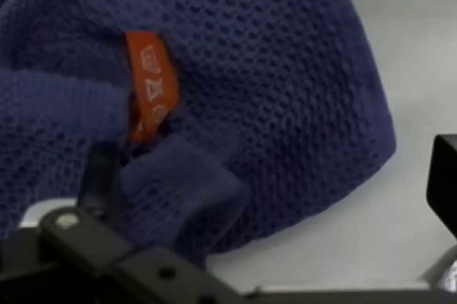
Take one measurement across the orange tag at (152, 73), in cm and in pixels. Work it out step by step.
Actual size ≈ 3.8 cm
Endpoints: (151, 32), (154, 138)
Apparent size = √((154 - 151)² + (138 - 32)²) = 106 px
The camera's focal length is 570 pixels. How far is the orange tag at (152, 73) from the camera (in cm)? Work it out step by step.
Distance = focal length × actual size / apparent size = 570 × 3.8 / 106 = 20.4 cm
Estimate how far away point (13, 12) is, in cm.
19.4
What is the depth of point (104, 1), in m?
0.199
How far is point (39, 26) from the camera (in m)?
0.201
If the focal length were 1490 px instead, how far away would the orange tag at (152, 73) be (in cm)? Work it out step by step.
Distance = focal length × actual size / apparent size = 1490 × 3.8 / 106 = 53.4 cm
